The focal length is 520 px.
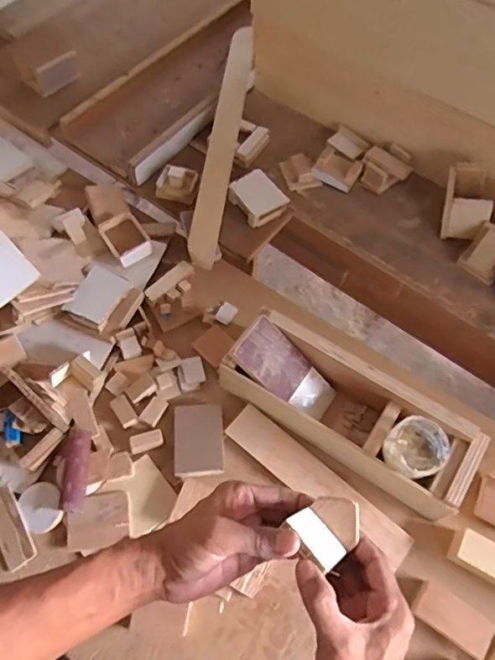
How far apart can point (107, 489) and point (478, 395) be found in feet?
3.960

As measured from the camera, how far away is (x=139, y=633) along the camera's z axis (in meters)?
0.570

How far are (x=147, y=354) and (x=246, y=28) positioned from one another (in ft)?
2.075

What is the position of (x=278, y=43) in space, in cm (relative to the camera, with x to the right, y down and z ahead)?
(5.0, -47.2, 85.5)

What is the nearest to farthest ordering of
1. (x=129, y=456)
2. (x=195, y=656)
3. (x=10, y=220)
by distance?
(x=195, y=656) → (x=129, y=456) → (x=10, y=220)

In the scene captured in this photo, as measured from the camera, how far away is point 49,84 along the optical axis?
2.956 feet

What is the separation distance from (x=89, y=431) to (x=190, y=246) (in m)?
0.291

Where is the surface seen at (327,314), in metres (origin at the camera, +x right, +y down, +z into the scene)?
(0.258, -0.050, 1.668)

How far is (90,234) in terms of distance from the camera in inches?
30.93

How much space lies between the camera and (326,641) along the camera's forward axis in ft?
1.172

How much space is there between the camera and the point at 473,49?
693 millimetres

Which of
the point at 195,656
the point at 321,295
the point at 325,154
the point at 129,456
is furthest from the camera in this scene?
the point at 321,295

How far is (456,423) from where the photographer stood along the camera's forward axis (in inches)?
24.13

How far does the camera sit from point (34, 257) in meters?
0.706

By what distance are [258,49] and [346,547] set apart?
2.673 ft

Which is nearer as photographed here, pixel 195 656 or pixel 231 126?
pixel 195 656

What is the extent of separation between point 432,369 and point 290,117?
0.938m

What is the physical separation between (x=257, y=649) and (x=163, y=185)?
649 millimetres

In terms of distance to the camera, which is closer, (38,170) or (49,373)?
(49,373)

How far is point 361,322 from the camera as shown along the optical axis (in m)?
1.622

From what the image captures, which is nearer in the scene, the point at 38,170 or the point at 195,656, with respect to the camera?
the point at 195,656

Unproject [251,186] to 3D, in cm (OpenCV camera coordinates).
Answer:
(0.6, -22.5, 81.6)

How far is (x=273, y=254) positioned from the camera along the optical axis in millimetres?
1705
